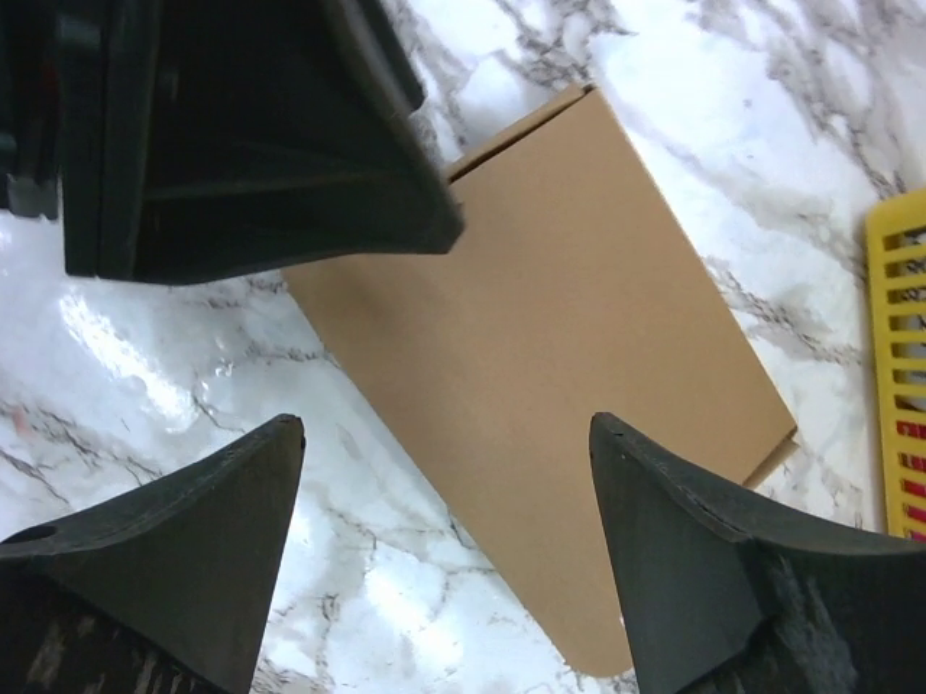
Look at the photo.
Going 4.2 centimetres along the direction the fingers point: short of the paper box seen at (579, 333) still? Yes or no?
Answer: yes
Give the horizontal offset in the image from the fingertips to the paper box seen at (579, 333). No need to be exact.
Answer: right: 5 centimetres
